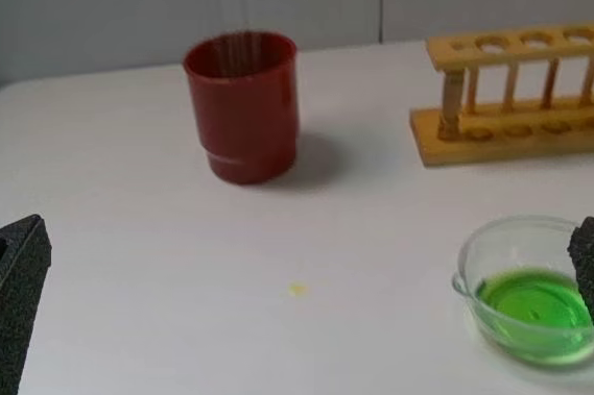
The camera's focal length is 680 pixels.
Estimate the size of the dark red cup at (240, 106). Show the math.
Actual size ≈ 11.5 cm
Edges: (238, 32), (243, 183)
Apparent size = √((243 − 238)² + (183 − 32)²) = 151 px
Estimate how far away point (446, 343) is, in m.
0.374
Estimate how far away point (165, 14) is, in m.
0.653
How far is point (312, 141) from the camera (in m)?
0.531
